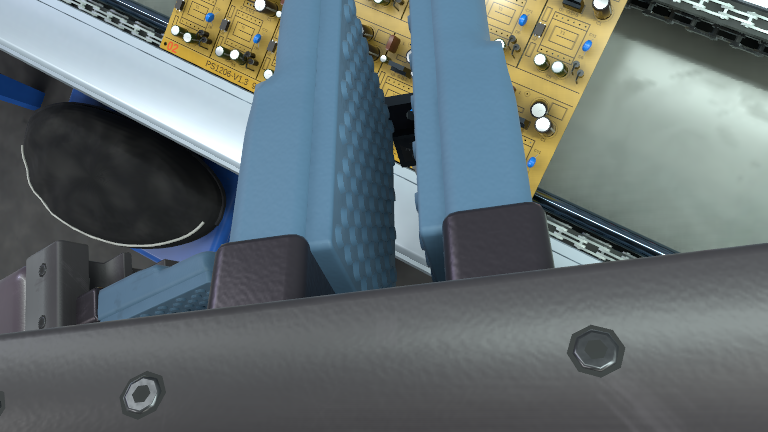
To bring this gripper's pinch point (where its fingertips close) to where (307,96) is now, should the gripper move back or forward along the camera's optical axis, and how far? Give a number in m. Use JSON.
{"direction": "back", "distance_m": 0.030}

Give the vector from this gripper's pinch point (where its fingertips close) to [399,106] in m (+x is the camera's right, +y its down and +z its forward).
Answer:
(0.000, 0.008, 0.008)

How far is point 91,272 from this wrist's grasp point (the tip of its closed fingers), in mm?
172

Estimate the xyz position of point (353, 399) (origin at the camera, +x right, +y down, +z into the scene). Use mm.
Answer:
(-3, 17, 65)

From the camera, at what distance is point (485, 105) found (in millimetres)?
90

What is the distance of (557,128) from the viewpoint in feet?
1.301

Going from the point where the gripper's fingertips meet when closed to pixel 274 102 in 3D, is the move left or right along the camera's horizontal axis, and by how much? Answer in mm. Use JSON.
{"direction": "left", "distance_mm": 18}

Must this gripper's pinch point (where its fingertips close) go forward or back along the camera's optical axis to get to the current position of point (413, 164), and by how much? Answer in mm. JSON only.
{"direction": "forward", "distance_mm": 18}

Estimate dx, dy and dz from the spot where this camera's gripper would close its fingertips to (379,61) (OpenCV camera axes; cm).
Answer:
(-0.5, -6.4, 30.2)

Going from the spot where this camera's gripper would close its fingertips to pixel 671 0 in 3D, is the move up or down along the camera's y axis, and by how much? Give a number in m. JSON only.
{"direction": "up", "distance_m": 0.085}

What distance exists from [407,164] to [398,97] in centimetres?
1.6

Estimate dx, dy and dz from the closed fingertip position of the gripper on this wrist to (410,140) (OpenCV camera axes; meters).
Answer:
(0.002, 0.014, 0.012)

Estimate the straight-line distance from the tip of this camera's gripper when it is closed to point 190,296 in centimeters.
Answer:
10.9

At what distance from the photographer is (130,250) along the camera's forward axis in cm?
142.2

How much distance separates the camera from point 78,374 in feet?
0.239

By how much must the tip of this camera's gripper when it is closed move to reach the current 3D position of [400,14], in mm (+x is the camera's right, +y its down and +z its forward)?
(7, -91, 297)

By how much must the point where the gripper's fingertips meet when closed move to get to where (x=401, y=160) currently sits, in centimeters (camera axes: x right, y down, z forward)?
(0.1, 1.8, 1.7)

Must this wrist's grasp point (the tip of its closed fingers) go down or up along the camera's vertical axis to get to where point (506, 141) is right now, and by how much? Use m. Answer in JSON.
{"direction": "down", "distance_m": 0.020}
